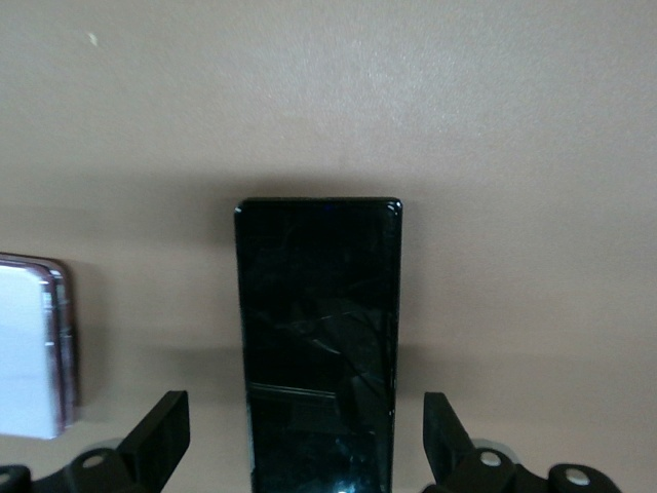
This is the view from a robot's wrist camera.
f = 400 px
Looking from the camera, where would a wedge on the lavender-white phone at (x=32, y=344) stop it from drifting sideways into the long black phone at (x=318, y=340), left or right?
Right.
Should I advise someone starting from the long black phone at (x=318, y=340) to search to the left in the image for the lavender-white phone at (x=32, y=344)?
Yes.
